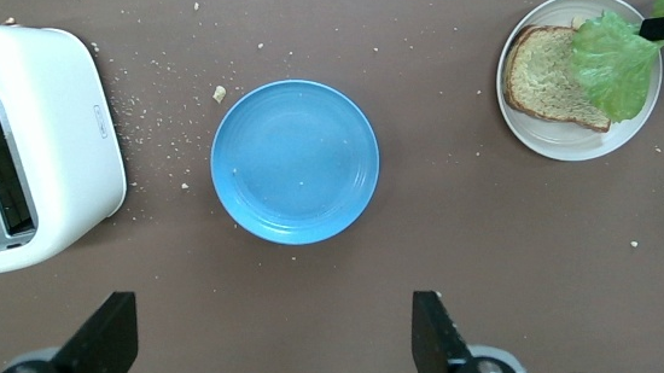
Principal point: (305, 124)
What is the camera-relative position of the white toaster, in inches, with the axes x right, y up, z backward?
(-9.7, 1.1, -15.6)
